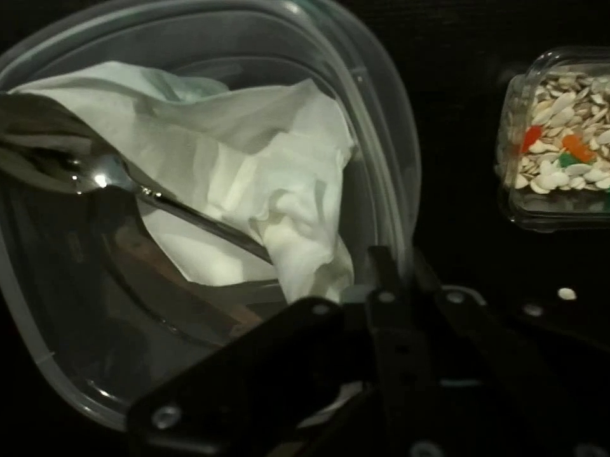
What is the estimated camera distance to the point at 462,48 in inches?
15.42

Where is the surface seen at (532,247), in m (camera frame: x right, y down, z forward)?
(0.227, 0.019, 0.465)

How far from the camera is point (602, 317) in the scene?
0.500m

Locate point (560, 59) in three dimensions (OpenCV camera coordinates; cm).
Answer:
(18.2, -12.1, 33.4)

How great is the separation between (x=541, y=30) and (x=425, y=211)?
0.180 meters

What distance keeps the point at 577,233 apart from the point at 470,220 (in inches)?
4.37

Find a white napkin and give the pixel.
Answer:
[277, 171]

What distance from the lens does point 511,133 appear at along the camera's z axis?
1.305ft

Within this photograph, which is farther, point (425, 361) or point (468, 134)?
point (468, 134)

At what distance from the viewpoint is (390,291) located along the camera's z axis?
0.132 m

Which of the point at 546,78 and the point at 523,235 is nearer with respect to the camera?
the point at 546,78

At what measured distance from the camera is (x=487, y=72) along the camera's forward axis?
400 millimetres

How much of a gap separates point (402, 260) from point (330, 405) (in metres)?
0.058

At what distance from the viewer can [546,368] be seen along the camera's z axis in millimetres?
92

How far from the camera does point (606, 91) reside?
0.383 metres

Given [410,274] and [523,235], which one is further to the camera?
[523,235]

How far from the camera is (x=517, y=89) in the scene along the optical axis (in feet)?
1.288

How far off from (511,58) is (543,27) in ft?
0.110
